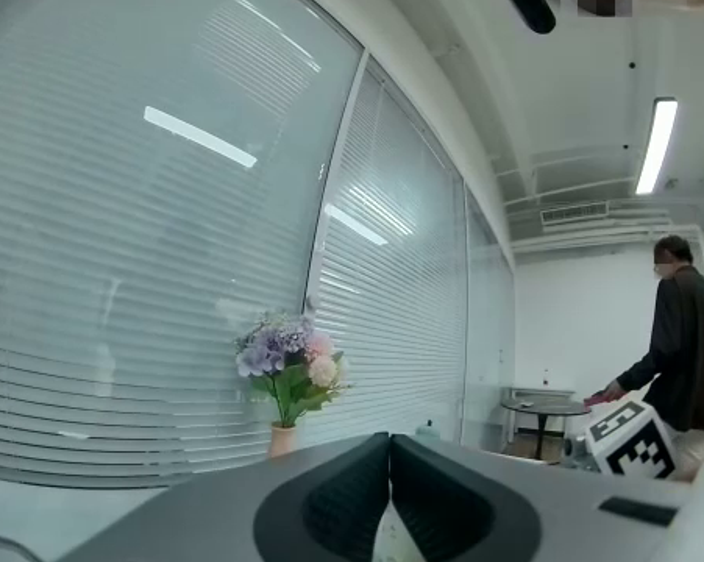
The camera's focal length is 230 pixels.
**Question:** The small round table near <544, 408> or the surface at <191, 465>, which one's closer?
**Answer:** the surface at <191, 465>

